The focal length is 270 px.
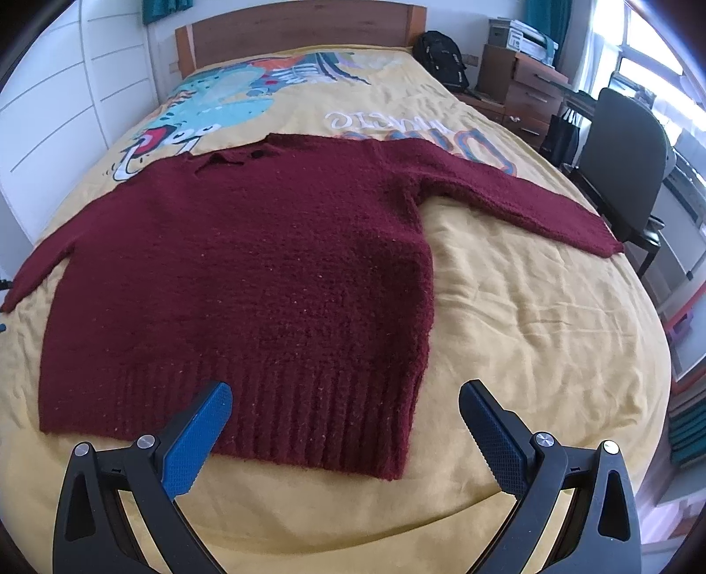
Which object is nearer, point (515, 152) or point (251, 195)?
point (251, 195)

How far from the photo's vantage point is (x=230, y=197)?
295 mm

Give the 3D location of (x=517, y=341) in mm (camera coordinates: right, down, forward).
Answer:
(156, 36, 213)

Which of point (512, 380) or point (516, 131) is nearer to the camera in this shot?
point (512, 380)

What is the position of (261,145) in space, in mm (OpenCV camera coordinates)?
(-135, -244, 361)

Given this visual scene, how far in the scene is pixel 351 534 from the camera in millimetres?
135

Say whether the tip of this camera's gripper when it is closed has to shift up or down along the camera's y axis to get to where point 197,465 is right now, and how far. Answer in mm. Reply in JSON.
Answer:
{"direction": "down", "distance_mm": 19}

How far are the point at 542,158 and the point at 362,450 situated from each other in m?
0.712

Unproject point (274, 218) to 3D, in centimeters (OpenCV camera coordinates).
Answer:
(-7.8, -8.8, 27.2)

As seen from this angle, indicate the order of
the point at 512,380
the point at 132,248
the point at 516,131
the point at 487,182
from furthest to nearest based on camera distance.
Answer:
the point at 516,131
the point at 487,182
the point at 132,248
the point at 512,380

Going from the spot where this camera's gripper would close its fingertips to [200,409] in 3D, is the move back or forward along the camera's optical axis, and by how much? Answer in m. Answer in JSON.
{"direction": "back", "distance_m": 0.048}

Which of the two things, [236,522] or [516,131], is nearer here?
[236,522]

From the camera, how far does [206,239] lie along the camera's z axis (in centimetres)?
25.7

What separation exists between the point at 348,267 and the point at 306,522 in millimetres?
205

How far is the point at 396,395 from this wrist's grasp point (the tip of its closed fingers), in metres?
0.060

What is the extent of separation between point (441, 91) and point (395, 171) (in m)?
0.958

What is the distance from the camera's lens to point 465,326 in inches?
8.52

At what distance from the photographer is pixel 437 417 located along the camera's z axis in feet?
0.587

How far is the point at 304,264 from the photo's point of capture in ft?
0.777

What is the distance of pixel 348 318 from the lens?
0.211 metres

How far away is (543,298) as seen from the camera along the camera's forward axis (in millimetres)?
238

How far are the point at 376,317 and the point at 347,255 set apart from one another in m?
0.064

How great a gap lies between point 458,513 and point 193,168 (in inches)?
20.55

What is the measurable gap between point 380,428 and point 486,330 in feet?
0.420

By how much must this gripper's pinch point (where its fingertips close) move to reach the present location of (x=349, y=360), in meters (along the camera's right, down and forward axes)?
(0.000, 0.006, 0.064)

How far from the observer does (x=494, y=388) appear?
18.9 centimetres

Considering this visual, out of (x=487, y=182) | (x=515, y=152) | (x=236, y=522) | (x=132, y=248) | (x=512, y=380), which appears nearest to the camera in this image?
(x=236, y=522)
